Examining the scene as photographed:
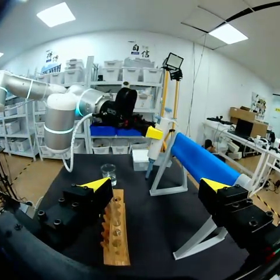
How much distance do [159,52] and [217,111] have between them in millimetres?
1978

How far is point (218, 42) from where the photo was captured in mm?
1586

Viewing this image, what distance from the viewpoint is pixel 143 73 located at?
177.8cm

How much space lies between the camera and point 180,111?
8.061 feet

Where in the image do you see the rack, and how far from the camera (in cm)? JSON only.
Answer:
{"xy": [116, 231], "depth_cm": 23.1}

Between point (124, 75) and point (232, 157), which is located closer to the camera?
point (124, 75)

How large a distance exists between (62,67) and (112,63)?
1257 millimetres

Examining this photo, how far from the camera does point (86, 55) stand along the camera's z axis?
1.868m

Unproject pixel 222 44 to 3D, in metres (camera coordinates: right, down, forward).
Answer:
(1.710, -2.122, 1.599)

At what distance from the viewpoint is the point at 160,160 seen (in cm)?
69.4

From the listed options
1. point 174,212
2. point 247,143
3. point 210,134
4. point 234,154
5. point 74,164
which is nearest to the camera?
point 174,212

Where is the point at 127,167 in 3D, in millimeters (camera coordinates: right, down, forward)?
(-72, 150, 674)

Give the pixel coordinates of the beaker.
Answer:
(108, 173)

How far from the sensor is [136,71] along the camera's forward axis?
1.686 metres

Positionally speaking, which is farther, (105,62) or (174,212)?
(105,62)

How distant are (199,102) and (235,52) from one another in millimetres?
1717

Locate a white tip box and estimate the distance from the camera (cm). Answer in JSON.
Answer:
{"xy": [139, 158], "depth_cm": 64.1}

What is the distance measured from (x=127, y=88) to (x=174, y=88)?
2269 millimetres

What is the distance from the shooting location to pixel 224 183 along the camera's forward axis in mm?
164

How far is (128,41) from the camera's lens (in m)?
1.868
